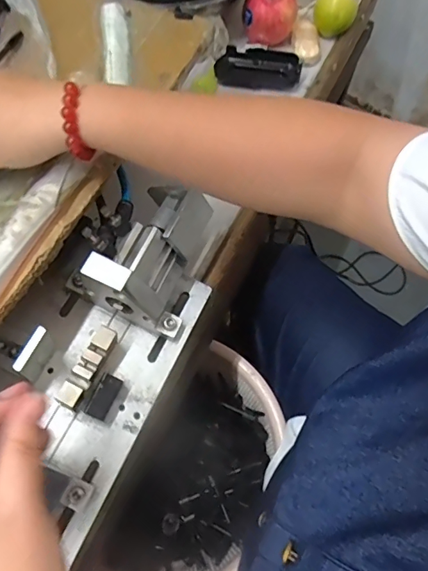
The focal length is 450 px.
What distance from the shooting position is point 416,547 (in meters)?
0.196

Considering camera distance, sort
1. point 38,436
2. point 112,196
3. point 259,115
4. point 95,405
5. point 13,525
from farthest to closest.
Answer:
point 112,196 → point 95,405 → point 259,115 → point 38,436 → point 13,525

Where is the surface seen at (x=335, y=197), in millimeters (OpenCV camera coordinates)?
(87, -63, 325)

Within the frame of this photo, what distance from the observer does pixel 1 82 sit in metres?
0.317

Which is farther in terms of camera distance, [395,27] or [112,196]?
[395,27]

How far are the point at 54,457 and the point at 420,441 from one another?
0.278 meters

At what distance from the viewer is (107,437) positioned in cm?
38.0

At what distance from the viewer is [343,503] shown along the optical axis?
246mm

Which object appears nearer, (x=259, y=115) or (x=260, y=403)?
(x=259, y=115)

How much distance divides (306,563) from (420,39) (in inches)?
51.01

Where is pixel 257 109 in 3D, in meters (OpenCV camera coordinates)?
(0.030, -0.122, 0.316)

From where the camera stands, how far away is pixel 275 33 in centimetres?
61.2

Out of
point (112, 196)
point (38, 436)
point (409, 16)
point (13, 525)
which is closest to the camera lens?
point (13, 525)

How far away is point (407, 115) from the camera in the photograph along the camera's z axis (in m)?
1.358

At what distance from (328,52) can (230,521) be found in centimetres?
63.3

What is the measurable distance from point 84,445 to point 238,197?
9.39 inches

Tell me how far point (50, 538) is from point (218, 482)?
1.157 feet

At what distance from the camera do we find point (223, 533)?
527mm

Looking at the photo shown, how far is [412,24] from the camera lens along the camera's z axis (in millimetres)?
1135

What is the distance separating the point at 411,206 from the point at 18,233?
0.867 feet

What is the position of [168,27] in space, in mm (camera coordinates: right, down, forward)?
(-46, -260, 459)

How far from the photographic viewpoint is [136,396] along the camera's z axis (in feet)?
1.306
